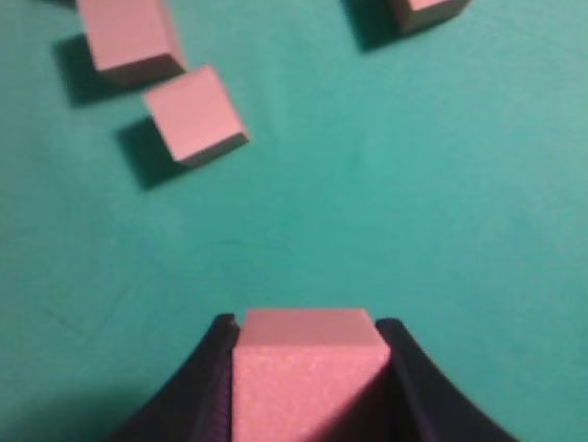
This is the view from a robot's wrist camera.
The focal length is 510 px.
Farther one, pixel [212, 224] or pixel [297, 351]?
pixel [212, 224]
